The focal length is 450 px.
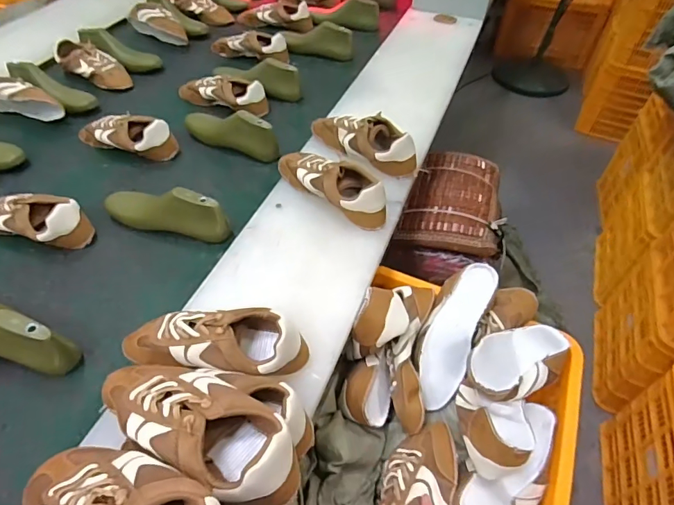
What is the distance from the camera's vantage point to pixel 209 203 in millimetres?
784

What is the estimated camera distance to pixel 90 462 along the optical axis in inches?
16.08

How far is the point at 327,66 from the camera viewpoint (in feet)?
4.601

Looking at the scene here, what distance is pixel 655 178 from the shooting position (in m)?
1.544

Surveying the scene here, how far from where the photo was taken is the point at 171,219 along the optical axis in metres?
0.803

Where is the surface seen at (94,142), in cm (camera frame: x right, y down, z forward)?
(-55.0, -24.8, 101.9)

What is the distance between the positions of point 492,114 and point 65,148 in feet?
6.493

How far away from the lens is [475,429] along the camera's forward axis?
595mm

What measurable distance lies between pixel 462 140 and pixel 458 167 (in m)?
0.930

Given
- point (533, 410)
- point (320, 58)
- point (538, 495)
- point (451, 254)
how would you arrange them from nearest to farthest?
point (538, 495) → point (533, 410) → point (451, 254) → point (320, 58)

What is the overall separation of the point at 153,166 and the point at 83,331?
1.452 feet

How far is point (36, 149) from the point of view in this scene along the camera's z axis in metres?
1.032

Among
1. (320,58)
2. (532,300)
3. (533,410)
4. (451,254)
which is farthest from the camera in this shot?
(320,58)

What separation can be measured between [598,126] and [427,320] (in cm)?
229.8

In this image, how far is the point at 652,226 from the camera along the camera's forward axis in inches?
56.52

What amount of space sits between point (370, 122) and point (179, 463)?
705mm

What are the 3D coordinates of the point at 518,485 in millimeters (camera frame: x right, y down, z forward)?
(256, 329, 616)

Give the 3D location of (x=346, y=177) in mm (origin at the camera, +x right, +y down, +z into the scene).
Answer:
(17, -134, 816)

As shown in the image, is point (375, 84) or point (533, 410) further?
point (375, 84)

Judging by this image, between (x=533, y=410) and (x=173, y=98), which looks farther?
(x=173, y=98)

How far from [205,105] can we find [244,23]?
52.5 centimetres

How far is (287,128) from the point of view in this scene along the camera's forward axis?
1.219 m

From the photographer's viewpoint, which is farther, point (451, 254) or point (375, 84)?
point (375, 84)
